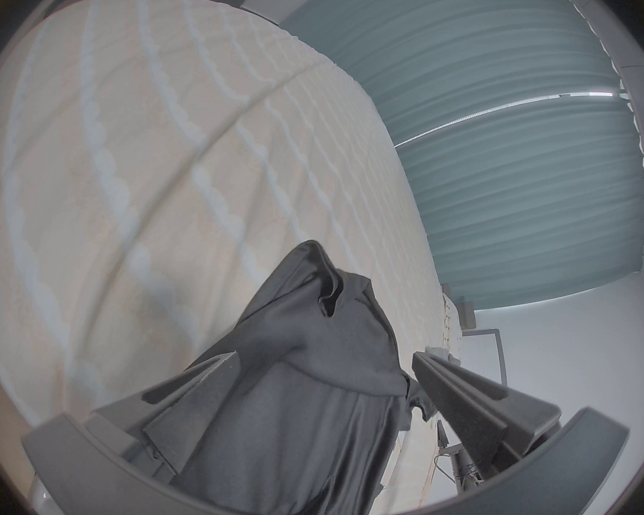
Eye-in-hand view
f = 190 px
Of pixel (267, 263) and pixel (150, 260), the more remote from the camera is pixel (267, 263).
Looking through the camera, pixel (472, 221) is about 48 inches away.
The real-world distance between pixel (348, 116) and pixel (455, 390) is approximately 24 inches.
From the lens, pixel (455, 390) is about 2 inches away.
